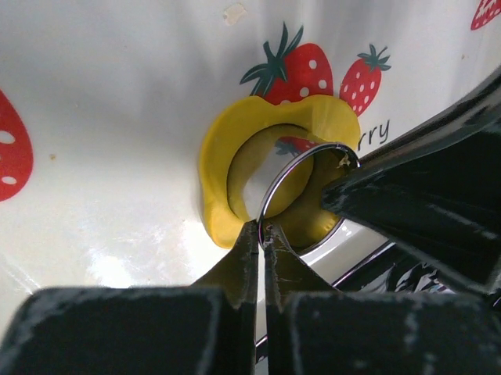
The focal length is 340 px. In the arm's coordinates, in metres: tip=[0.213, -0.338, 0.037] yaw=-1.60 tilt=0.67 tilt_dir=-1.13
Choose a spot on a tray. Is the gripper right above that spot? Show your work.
Tray: pixel (88, 117)
Spot straight below the gripper: (241, 210)
Error right in the image ≈ -0.051 m
Error up in the image ≈ 0.056 m
Image right, in the arm's axes = (cos(yaw), sin(yaw)) = (cos(-1.60), sin(-1.60)) = (-0.029, -1.000)
Image up, in the arm's axes = (-sin(yaw), cos(yaw)) = (1.000, -0.029)
Move = error right × image right + error up × image up = -0.051 × (-0.029, -1.000) + 0.056 × (1.000, -0.029) = (0.057, 0.049) m
New position = tip + move = (0.213, -0.338) + (0.057, 0.049) = (0.270, -0.289) m
Length of the move = √(0.057² + 0.049²) = 0.075 m
Lined up (within 0.02 m)? 0.075 ≥ 0.02, so no
